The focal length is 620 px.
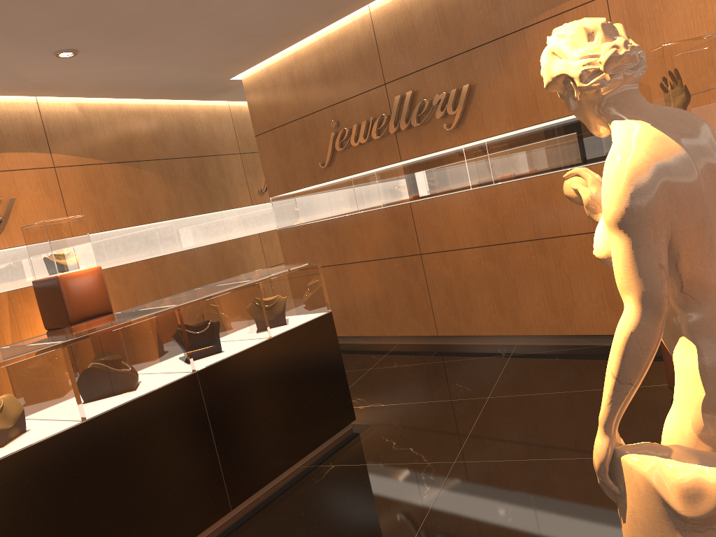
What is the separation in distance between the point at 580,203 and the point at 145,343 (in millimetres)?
2226

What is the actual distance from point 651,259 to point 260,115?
21.5 ft

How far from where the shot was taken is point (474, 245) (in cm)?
561

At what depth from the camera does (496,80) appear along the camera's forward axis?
16.7ft

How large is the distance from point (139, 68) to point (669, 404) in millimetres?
5455

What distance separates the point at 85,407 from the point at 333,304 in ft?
14.6

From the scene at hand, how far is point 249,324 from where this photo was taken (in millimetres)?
3681

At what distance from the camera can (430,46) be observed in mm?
5469

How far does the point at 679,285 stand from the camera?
129 centimetres

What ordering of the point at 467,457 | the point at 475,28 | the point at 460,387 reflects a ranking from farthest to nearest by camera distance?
1. the point at 475,28
2. the point at 460,387
3. the point at 467,457

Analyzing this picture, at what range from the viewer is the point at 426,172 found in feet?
19.1

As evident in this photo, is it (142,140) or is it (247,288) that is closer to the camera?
(247,288)

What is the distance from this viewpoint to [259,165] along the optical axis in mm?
9036

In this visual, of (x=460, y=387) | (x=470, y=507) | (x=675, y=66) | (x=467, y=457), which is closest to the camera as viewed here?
(x=470, y=507)

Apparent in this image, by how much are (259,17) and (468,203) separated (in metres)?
2.46

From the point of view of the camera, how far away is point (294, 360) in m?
3.95

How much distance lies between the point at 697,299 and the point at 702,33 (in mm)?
3387

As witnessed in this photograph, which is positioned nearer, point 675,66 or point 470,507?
point 470,507

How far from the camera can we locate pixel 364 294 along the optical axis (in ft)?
22.1

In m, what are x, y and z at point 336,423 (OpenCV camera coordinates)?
(-0.15, 1.06, 4.23)

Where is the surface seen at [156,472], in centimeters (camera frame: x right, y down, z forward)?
(-99, 100, 304)

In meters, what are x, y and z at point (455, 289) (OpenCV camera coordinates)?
(0.92, 0.20, 5.87)

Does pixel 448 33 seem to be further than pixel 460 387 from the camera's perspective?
Yes
